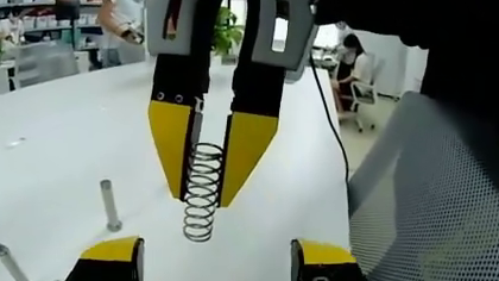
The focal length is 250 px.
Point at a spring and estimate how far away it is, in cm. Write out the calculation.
Location: (197, 191)
Endpoints: (185, 191), (218, 194)
Apparent size = √((218 - 185)² + (194 - 191)²) = 33 px
Physical size ≈ 1.6 cm
Distance from the camera = focal length × physical size / apparent size = 250 × 1.6 / 33 = 12.1 cm
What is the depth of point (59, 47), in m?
2.155
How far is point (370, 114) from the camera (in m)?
3.476
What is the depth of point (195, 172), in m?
0.120
